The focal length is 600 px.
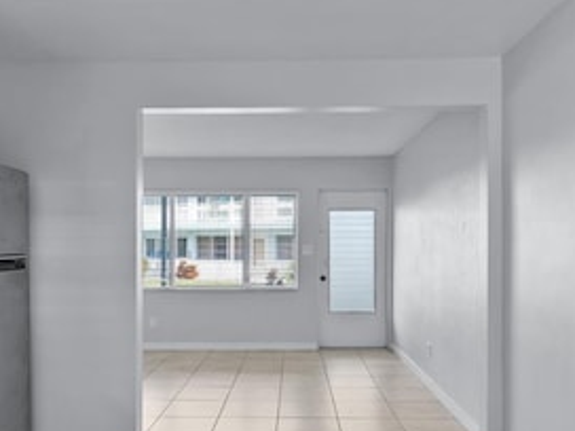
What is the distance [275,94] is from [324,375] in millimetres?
3562

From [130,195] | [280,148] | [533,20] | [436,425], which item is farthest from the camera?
[280,148]

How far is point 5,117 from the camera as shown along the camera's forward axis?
12.9ft

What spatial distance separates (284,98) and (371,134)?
2.62 metres

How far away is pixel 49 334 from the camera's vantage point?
3.78m

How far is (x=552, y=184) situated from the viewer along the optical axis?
3094 millimetres

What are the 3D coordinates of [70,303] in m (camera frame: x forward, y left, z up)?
(3.81, 1.39, -0.57)

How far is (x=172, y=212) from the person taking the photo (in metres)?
8.14

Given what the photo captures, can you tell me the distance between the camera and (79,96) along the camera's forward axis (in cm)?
393

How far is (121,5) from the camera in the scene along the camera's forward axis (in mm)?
3062

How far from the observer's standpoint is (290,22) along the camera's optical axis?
10.8 ft

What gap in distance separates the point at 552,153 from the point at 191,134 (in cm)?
402

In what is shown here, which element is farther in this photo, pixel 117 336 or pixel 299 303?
pixel 299 303

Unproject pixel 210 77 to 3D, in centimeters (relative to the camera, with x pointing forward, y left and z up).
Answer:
(393, 49, 87)

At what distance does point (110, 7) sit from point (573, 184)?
94.6 inches

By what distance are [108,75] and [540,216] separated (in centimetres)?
274

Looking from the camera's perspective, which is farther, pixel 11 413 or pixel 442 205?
pixel 442 205

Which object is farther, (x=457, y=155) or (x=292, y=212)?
(x=292, y=212)

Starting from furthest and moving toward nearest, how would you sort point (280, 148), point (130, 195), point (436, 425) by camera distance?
point (280, 148) → point (436, 425) → point (130, 195)

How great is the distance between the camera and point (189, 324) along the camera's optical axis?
26.2 ft

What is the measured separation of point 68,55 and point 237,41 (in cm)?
111

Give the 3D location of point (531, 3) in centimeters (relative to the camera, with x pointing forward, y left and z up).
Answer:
(306, -120, 103)

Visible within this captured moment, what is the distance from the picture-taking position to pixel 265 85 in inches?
154
